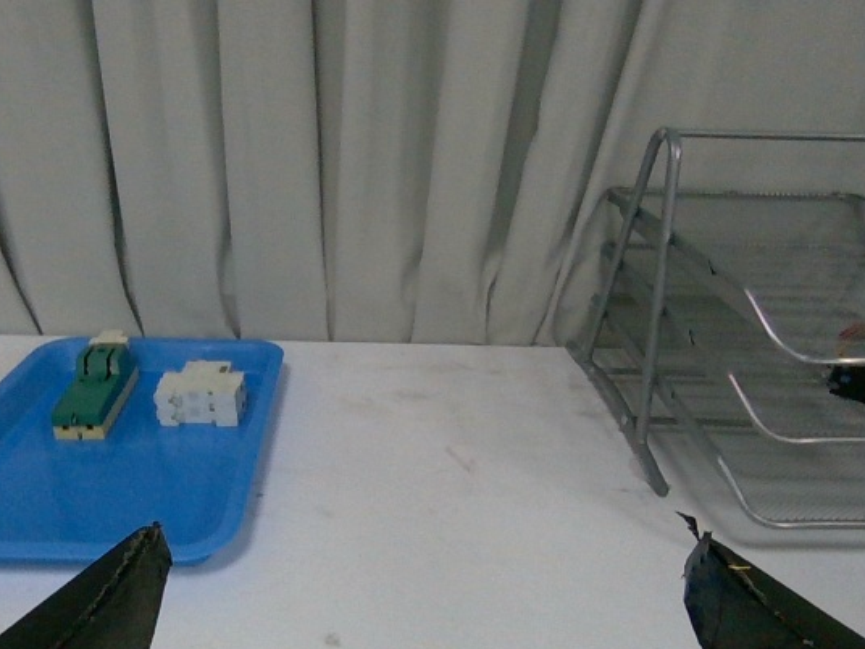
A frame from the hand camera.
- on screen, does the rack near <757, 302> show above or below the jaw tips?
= above
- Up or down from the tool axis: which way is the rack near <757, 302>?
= down
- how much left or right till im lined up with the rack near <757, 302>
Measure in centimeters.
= 24.7 right
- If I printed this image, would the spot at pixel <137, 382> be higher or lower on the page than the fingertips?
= higher
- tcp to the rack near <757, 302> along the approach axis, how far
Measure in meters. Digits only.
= 0.309
